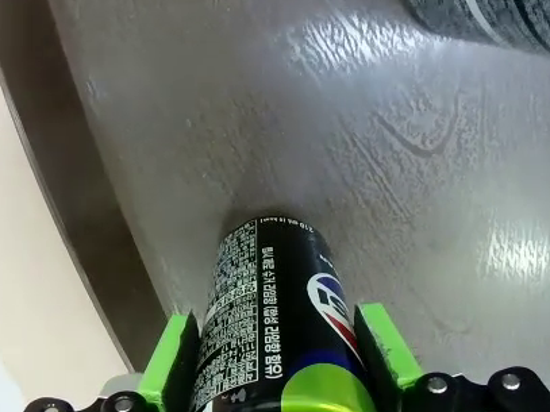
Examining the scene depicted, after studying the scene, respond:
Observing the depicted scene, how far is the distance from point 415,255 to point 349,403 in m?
0.128

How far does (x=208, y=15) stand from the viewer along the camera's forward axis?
17.3 cm

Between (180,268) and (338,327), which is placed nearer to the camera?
(338,327)

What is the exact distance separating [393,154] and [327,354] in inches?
4.18

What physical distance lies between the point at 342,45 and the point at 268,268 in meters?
0.090

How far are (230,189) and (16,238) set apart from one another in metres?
0.105

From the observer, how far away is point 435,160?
7.97 inches

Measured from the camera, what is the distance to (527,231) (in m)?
0.222

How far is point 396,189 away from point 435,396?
4.69 inches

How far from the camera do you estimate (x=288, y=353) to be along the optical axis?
11.8 cm

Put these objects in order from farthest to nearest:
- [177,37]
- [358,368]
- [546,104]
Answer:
[546,104] > [177,37] > [358,368]

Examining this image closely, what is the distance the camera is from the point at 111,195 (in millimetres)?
198

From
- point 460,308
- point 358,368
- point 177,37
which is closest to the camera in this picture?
point 358,368

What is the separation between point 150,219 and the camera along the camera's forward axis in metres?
0.205

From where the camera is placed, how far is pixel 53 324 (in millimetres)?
229

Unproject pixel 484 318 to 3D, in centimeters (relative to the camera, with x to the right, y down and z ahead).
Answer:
(11.2, 6.0, 24.1)

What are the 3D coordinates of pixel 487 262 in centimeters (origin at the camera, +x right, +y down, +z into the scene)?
(10.5, 2.9, 22.7)

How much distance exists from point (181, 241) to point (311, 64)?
0.304 feet

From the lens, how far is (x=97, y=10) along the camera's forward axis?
6.64 inches

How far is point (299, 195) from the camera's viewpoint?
0.205m

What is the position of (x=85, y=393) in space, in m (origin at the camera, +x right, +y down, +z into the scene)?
(-0.106, 0.108, 0.250)

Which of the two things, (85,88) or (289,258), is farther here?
(85,88)

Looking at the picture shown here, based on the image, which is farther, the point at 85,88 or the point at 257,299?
the point at 85,88
